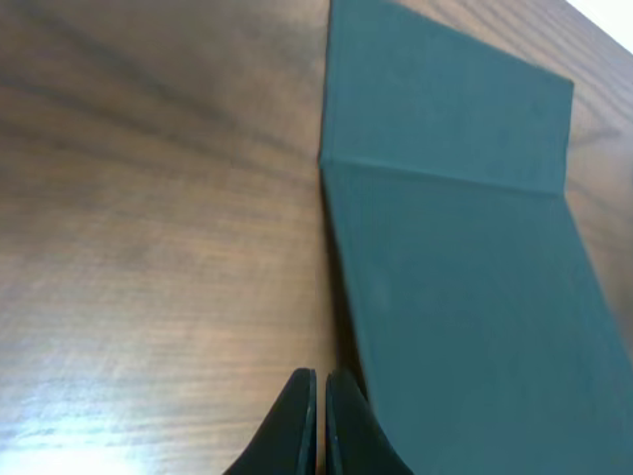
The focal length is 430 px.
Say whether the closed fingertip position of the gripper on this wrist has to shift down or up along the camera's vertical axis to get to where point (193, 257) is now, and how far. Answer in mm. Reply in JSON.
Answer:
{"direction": "up", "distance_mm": 26}

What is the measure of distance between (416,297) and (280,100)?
0.102m

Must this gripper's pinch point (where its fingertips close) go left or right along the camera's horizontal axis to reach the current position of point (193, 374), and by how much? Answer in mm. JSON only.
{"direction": "left", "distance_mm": 48}

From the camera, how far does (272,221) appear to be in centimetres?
18.1

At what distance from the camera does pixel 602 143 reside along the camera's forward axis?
332 mm

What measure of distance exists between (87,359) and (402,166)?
0.528 feet

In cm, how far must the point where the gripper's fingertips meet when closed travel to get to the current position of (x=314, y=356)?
10.5

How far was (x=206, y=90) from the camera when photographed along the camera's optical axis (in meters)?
0.163

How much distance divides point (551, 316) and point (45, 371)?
0.778 ft

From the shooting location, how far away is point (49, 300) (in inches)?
5.50

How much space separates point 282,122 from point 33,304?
11.3 centimetres

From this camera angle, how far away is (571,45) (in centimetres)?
30.0

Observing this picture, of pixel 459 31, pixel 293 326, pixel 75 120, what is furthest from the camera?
pixel 459 31

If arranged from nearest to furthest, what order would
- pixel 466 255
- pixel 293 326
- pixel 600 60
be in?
pixel 293 326 → pixel 466 255 → pixel 600 60

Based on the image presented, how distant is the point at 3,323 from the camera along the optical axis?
133mm

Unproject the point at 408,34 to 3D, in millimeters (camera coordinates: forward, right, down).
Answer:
(215, 46, -102)

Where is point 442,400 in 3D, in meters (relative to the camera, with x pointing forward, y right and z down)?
(0.170, 0.050, 0.065)

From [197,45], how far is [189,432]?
0.149 metres

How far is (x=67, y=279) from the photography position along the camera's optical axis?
142 millimetres

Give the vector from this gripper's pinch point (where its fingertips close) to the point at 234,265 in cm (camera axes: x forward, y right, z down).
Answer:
(7.8, -3.3, -2.2)

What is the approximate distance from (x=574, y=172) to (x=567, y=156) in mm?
15

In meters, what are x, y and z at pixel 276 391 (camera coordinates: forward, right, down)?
(0.188, -0.018, 0.068)

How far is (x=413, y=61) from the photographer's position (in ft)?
0.718

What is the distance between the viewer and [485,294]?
211mm

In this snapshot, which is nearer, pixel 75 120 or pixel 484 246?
pixel 75 120

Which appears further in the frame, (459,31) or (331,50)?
(459,31)
